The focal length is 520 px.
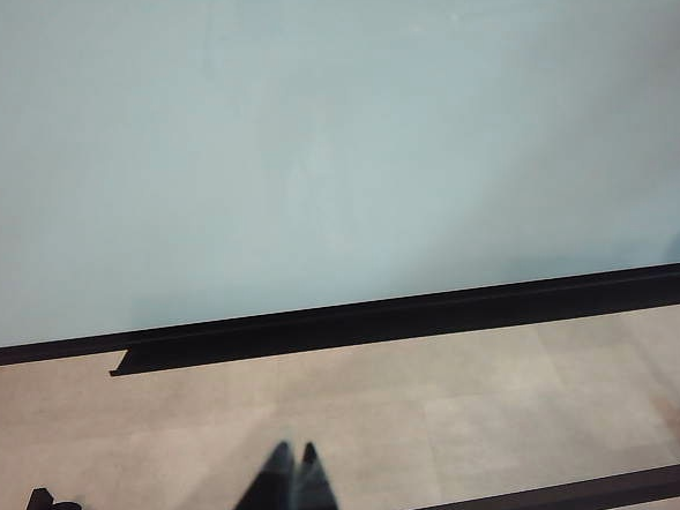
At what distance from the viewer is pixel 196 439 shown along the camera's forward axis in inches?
18.69

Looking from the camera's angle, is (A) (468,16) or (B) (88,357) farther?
(B) (88,357)

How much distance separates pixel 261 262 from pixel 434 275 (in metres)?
0.187

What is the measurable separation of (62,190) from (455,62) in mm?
358

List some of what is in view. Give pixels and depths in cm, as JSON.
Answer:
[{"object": "desk", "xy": [450, 414], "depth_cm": 46.8}]

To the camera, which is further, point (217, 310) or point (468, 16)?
point (217, 310)

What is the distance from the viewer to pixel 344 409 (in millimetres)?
483

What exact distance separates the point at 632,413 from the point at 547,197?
0.211m

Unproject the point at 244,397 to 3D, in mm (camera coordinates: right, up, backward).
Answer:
(-92, -137, -505)

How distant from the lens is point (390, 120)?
45.6 centimetres

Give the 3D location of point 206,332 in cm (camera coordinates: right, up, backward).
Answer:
(-14.6, -8.5, -57.4)

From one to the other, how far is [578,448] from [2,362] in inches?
22.65

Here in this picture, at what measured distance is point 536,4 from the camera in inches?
16.03

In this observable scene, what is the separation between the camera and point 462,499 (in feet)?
1.338

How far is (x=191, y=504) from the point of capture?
42.5 cm

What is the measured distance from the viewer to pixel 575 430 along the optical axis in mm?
444

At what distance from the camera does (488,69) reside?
1.432 ft
